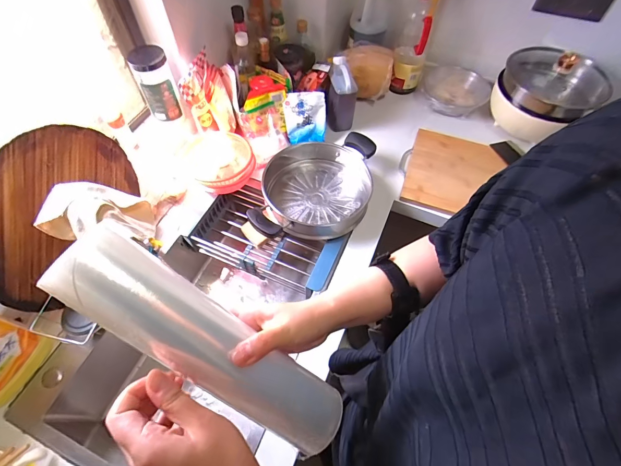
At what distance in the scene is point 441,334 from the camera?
25.8 centimetres

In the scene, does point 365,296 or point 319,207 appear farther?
point 319,207

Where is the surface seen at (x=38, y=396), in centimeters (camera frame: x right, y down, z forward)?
(-50.2, 30.1, 61.8)

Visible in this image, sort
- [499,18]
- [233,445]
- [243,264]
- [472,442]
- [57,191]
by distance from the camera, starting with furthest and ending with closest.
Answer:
[499,18], [243,264], [57,191], [233,445], [472,442]

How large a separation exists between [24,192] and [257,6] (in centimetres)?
76.6

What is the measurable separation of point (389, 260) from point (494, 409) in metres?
0.216

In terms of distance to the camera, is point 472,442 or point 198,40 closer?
point 472,442

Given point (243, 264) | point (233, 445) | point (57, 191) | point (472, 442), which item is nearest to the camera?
point (472, 442)

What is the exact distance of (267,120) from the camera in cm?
89.7

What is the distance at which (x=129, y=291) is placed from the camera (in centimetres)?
28.4

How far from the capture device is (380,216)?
907 millimetres

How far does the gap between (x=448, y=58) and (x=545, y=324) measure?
1090mm

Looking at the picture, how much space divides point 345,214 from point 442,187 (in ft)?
0.875

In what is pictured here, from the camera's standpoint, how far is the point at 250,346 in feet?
0.997

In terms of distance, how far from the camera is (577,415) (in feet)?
0.577

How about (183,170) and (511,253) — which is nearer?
(511,253)

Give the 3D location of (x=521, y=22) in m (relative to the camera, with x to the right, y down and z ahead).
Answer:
(0.596, -0.594, 0.913)

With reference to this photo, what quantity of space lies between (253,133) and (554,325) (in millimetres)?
837

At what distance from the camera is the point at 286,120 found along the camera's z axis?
92.0cm

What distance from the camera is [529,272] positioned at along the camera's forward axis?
213mm

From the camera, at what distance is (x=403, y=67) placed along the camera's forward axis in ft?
3.286

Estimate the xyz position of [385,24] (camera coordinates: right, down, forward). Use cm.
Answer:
(24.1, -66.8, 103.4)

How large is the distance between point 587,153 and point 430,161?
743 mm
